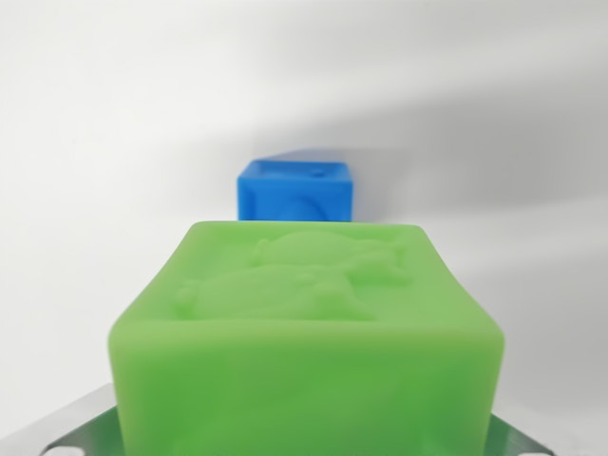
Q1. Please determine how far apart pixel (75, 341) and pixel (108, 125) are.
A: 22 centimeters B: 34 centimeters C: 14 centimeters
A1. C

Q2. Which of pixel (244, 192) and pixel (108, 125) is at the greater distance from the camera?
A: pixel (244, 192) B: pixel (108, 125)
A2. B

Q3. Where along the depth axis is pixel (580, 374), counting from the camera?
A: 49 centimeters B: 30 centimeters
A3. B

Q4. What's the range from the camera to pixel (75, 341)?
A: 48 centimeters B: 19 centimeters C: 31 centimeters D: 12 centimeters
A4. C

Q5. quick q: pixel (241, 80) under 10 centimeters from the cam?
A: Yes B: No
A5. B

